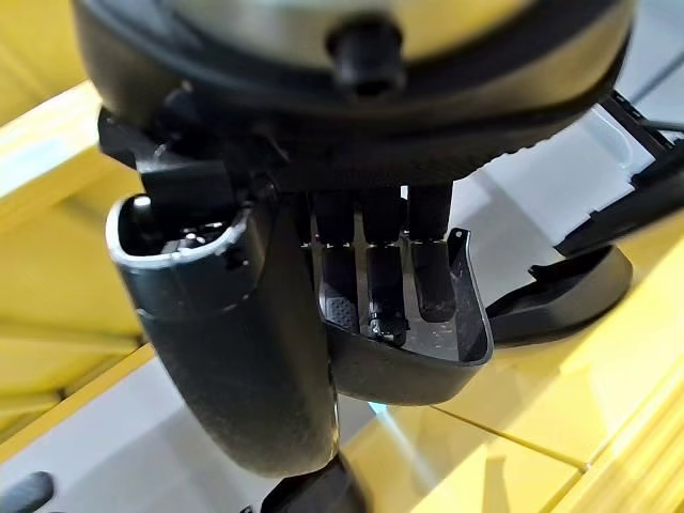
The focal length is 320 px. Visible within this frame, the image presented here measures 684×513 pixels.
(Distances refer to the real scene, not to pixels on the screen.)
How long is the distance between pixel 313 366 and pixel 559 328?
1.096 ft

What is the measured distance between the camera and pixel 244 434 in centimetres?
7.2

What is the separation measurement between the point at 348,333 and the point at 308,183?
0.130 feet

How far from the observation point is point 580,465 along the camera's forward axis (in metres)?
0.18

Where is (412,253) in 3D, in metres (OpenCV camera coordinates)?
(0.029, -0.005, 0.132)

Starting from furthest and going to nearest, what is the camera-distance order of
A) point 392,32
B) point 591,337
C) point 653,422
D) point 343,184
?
point 591,337 → point 653,422 → point 343,184 → point 392,32

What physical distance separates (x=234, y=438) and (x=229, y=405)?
0.46 inches

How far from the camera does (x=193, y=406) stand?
67 millimetres

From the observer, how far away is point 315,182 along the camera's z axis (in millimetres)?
65

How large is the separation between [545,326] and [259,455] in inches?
13.37

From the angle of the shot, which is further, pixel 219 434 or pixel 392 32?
pixel 219 434

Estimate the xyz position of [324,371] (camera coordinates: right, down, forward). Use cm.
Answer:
(-0.4, 2.5, 7.8)

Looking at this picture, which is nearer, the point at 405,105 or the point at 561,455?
the point at 405,105

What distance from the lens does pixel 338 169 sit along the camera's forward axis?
0.202 ft

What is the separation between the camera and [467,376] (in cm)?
10.9

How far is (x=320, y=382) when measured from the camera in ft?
0.25

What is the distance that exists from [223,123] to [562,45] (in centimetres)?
5.1

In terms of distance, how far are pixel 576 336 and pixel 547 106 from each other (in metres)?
0.33

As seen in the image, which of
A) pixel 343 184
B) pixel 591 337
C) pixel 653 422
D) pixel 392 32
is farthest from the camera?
pixel 591 337

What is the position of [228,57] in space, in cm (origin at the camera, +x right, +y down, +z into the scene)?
(-1.6, -2.9, 4.5)

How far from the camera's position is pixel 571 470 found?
18.5 cm

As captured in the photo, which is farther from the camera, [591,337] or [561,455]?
[591,337]

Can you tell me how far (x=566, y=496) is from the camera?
0.568 ft
